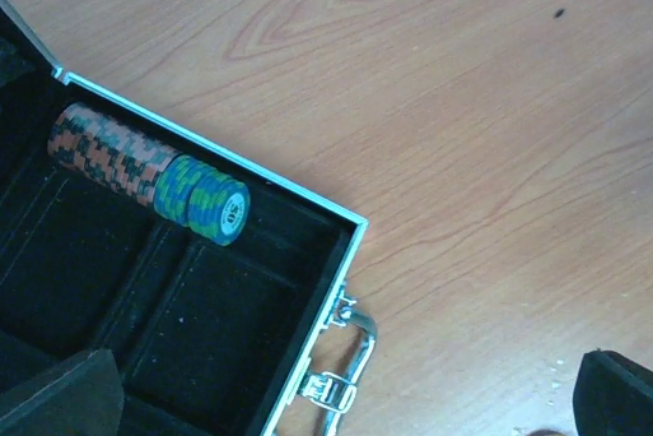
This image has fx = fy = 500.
- Check the distance from my fingertips to the case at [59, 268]. Use m. Reply in plain English.
- Around 0.268 m to the case.
